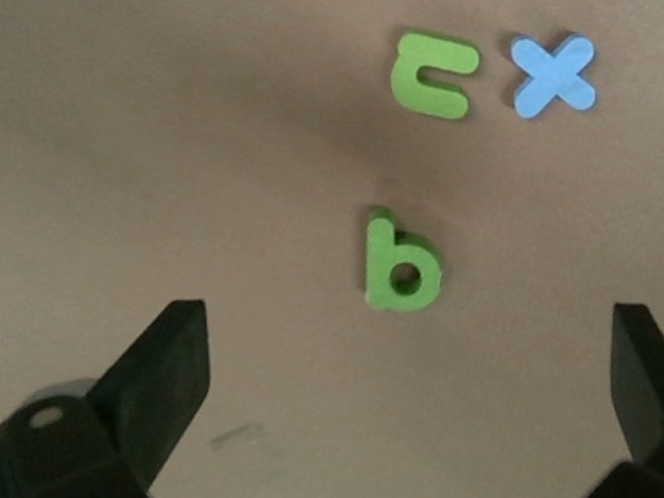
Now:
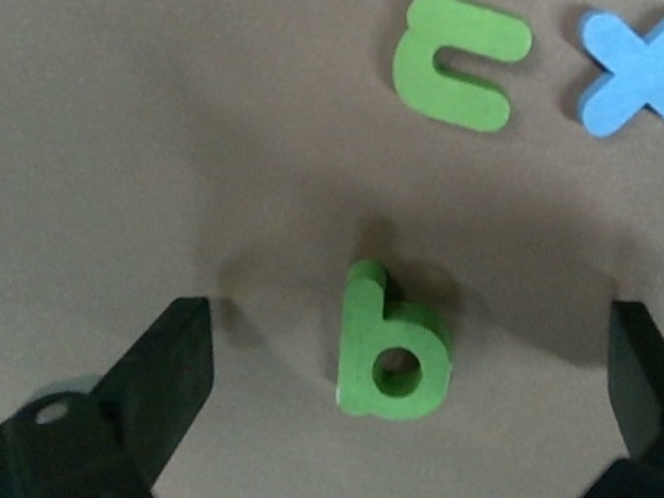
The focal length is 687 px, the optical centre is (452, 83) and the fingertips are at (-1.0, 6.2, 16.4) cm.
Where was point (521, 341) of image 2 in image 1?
[489, 255]
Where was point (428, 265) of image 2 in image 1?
[421, 206]
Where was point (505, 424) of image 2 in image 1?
[481, 311]
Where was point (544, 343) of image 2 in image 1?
[505, 256]
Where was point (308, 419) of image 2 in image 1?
[347, 315]
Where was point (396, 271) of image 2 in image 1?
[400, 210]
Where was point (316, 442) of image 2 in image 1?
[353, 328]
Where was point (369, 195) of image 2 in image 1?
[379, 162]
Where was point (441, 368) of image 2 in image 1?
[435, 275]
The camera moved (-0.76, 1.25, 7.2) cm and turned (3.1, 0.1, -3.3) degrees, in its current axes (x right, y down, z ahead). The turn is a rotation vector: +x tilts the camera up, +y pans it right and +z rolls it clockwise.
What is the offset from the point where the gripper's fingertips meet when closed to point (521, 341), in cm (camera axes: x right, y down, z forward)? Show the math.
Same point in image 1: (489, 255)
Lens distortion: small
Corrected for the turn = (489, 255) rotated by (-3.1, -0.1, 3.3) degrees = (477, 297)
Parallax in x = 477 − 521 = -44 px
Pixels from centre = 477 − 452 = 25 px
Depth = (focal length × move right − pixels from centre × move ahead) ÷ parallax = (687 × (-0.76) − 25 × 7.2) ÷ (-44) = (-522.12 − 180) ÷ (-44) = -702.12 ÷ (-44) = 16.0 cm
Right of the camera = (x − centre x) × depth ÷ focal length = (521 − 452) × 16.0 ÷ 687 = 1.6 cm
Down from the camera = (y − centre y) × depth ÷ focal length = (341 − 83) × 16.0 ÷ 687 = 6.0 cm
Offset = (right, down, depth) − fingertips = (1.6, 6.0, 16.0) − (-1.0, 6.2, 16.4) = (2.6, -0.2, -0.4) cm
Is that point where the fingertips would close? maybe
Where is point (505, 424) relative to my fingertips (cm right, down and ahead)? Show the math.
Same point in image 1: (481, 311)
Lens distortion: small
Corrected for the turn = (481, 311) rotated by (-3.1, -0.1, 3.3) degrees = (466, 354)
Parallax in y = 354 − 424 = -70 px
Pixels from centre = 354 − 83 = 271 px
Depth = (focal length × move down − pixels from centre × move ahead) ÷ parallax = (687 × 1.25 − 271 × 7.2) ÷ (-70) = (858.75 − 1951.2) ÷ (-70) = -1092.45 ÷ (-70) = 15.6 cm
Right of the camera = (x − centre x) × depth ÷ focal length = (505 − 452) × 15.6 ÷ 687 = 1.2 cm
Down from the camera = (y − centre y) × depth ÷ focal length = (424 − 83) × 15.6 ÷ 687 = 7.7 cm
Offset = (right, down, depth) − fingertips = (1.2, 7.7, 15.6) − (-1.0, 6.2, 16.4) = (2.2, 1.5, -0.8) cm
Is that point where the fingertips would close? maybe
